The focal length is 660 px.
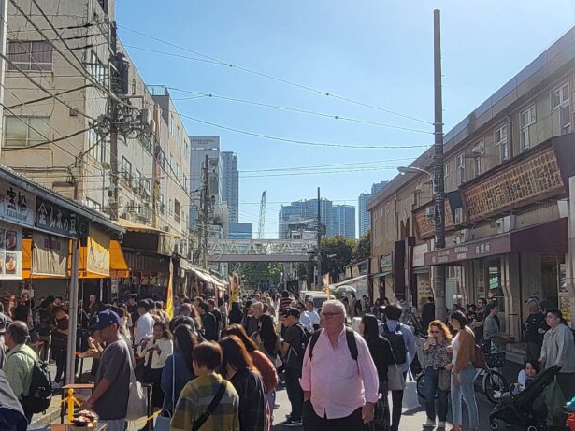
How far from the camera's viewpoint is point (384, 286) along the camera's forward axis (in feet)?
140

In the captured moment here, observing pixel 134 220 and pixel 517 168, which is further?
pixel 134 220

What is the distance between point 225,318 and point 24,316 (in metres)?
7.44

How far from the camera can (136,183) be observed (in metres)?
37.0

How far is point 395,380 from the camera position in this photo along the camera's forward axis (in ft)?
26.9

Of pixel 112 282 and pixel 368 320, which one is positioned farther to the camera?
pixel 112 282

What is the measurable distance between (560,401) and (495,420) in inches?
41.3

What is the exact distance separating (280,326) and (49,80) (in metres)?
19.4

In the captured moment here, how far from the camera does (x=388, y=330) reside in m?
9.01

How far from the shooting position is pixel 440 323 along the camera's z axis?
30.5 ft

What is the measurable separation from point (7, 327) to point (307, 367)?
2824mm

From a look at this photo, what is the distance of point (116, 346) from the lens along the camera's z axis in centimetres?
668

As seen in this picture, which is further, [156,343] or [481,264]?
[481,264]

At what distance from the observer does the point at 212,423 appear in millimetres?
4724

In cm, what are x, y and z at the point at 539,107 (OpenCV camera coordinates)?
(749, -321, 2036)

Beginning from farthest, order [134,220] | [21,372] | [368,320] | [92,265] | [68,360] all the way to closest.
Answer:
[134,220] > [92,265] > [68,360] > [368,320] > [21,372]

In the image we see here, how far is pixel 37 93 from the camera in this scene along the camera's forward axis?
28055mm

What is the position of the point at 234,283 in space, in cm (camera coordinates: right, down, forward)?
(-257, 327, 3162)

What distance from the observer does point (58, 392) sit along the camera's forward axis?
38.8ft

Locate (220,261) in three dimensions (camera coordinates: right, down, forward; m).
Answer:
(-7.82, 5.31, 76.27)

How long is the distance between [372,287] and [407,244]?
36.1 feet

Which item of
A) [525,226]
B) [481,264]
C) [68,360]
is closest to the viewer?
[68,360]

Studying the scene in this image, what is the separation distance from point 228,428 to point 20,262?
7.34 m
